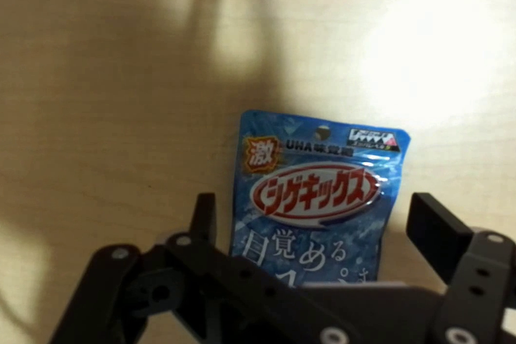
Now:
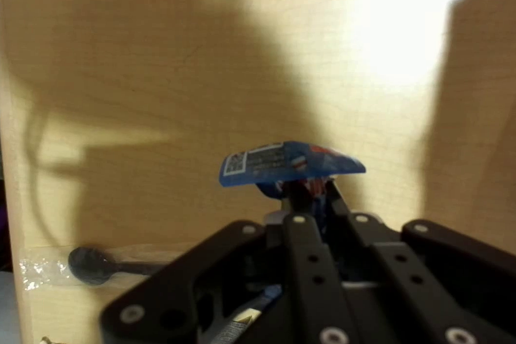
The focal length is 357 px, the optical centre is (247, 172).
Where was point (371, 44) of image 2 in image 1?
[494, 117]
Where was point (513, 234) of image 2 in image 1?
out of view
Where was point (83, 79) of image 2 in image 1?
[78, 172]
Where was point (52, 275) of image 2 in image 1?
out of view
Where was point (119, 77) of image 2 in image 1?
[128, 168]
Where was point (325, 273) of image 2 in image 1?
on the gripper
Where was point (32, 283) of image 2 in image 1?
out of view
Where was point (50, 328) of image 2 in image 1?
out of view
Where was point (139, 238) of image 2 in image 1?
out of view
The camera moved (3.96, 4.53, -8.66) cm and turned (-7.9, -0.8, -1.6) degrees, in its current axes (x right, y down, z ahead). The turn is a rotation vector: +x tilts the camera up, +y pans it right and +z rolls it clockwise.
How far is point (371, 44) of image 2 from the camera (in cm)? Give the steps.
Same point in image 1: (494, 117)
Lens distortion: small
Corrected for the turn = (494, 117) rotated by (7.9, 0.8, 1.6) degrees = (511, 72)
Parallax in x = 511 - 371 = 140 px
Pixels from centre = 511 - 247 = 264 px
Depth = (focal length · move right - pixels from centre · move ahead) / parallax = (357 · 3.96 - 264 · (-8.66)) / 140 = (1413.72 - (-2286.24)) / 140 = 3699.96 / 140 = 26.4 cm
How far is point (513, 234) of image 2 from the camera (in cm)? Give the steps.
Same point in image 1: out of view, so can't triangulate
Depth by eye ≈ 27.6 cm
